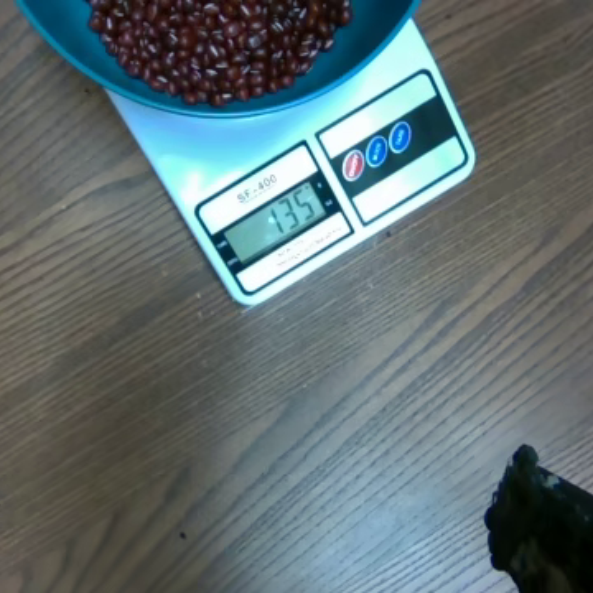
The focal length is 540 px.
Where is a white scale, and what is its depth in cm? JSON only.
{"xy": [292, 180], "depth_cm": 28.0}
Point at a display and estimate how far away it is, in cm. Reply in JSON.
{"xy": [292, 213], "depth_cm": 28.5}
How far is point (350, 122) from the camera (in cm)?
27.7
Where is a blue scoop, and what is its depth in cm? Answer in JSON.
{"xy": [373, 35], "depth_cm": 21.4}
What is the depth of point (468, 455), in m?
0.324
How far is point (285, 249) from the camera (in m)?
0.287
